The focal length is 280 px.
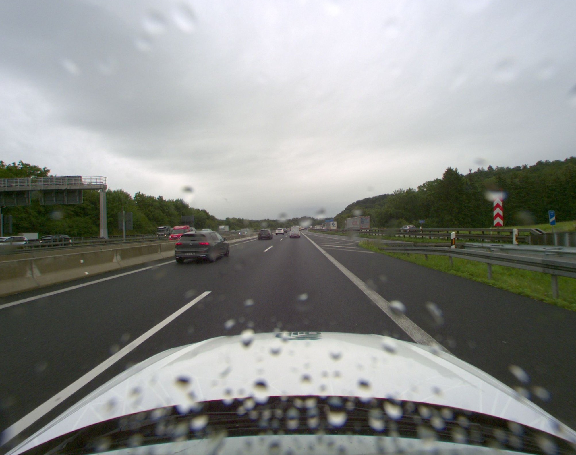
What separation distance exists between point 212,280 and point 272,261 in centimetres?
515

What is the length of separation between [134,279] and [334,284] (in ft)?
20.4

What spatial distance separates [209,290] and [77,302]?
271cm

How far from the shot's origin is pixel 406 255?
13936 mm

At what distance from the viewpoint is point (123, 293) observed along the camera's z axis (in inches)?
277

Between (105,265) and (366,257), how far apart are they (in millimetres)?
11114

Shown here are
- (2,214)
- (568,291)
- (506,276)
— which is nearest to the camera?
(568,291)

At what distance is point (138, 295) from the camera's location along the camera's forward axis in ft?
21.7

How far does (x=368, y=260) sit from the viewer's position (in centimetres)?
1253

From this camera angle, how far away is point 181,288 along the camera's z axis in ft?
24.1

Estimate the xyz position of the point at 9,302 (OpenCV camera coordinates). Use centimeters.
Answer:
(-611, 162, 628)

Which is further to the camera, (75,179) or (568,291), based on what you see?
(75,179)

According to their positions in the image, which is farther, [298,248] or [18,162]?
[18,162]

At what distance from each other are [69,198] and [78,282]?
1401 inches

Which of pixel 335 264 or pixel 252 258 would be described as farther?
pixel 252 258

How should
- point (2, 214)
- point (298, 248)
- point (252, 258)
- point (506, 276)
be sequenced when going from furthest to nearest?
1. point (2, 214)
2. point (298, 248)
3. point (252, 258)
4. point (506, 276)

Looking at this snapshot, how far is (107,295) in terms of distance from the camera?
6.73 m

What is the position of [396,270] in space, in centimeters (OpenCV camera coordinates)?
(375, 146, 952)

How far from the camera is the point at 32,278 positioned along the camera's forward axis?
299 inches

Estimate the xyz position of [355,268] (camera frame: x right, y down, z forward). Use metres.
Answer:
(2.47, 1.47, 10.06)

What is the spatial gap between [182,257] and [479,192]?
89.8 metres

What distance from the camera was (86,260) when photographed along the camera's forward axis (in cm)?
966

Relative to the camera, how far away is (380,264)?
11.1 meters
